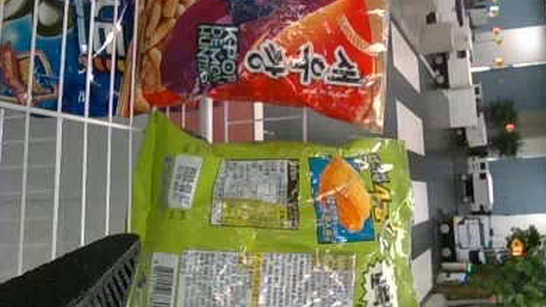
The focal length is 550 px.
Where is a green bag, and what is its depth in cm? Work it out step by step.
Pixel: (270, 232)
Edges: (133, 221), (410, 232)
Span in the image = sqrt((410 - 133)^2 + (232 - 221)^2) = 277 px
Actual span: about 21.6 cm
Distance = focal length * actual span / span in the image = 550 * 21.6 / 277 = 42.9 cm
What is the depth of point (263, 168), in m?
0.42
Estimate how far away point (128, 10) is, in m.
0.47
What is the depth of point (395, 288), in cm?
44.6
